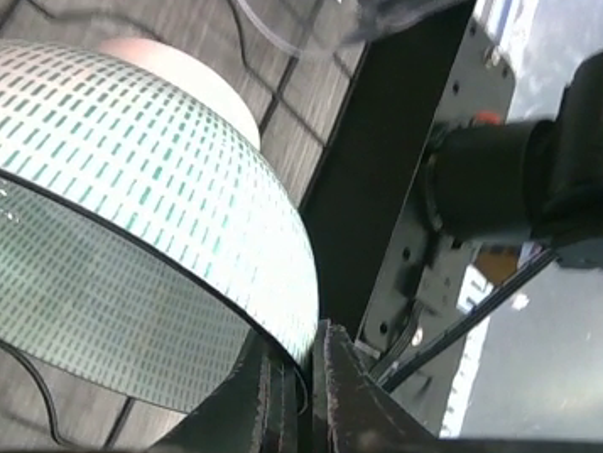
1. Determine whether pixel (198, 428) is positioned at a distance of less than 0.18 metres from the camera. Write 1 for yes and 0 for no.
1
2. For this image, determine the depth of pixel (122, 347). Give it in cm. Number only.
18.3
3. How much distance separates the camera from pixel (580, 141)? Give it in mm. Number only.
261
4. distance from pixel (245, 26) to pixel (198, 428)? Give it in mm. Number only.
213
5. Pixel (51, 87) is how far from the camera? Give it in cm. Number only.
10.5
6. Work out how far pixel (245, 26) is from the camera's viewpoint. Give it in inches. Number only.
10.6
